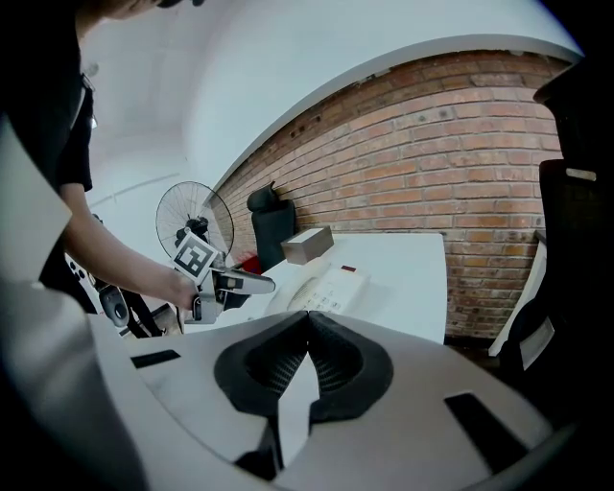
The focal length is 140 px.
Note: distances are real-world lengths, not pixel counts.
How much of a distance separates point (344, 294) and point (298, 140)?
0.848 meters

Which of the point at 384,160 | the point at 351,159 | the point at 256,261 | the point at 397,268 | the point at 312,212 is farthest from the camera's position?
the point at 256,261

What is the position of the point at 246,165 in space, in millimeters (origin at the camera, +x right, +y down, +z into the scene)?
(-561, -692, 1160)

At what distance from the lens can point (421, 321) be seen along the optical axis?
0.208 meters

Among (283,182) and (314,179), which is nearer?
(314,179)

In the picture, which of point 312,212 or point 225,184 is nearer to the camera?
point 312,212

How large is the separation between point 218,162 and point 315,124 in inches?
45.18

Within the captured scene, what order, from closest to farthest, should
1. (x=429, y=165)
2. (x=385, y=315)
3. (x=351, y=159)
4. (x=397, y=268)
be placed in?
(x=385, y=315) → (x=397, y=268) → (x=429, y=165) → (x=351, y=159)

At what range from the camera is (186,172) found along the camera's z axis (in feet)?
6.871

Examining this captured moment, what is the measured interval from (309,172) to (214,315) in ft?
2.644

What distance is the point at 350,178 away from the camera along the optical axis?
657 mm

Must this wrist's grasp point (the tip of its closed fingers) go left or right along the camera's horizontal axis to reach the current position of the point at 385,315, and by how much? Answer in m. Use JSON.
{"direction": "right", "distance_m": 0.164}

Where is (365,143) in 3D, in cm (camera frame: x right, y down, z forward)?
(24.9, -43.5, 54.2)

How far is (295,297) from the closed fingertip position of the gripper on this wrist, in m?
0.216

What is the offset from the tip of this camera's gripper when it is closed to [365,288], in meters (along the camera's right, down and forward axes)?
(0.125, 0.043, 0.178)

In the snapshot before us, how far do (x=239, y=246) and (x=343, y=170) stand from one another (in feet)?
6.288

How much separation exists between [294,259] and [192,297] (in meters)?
0.415

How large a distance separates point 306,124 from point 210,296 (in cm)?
88.1

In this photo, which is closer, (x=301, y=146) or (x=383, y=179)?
(x=383, y=179)

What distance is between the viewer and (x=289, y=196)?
3.192 feet

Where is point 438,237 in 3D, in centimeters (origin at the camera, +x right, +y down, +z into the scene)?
(49.3, -1.8, 44.0)

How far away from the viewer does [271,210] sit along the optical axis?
98.3 cm

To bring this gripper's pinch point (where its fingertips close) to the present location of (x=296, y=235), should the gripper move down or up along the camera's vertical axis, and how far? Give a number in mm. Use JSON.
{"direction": "up", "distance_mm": 84}

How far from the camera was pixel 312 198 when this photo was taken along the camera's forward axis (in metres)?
0.856

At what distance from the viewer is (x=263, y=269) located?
118.9 centimetres

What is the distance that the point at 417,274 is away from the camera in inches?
12.71

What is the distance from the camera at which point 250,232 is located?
1609 mm
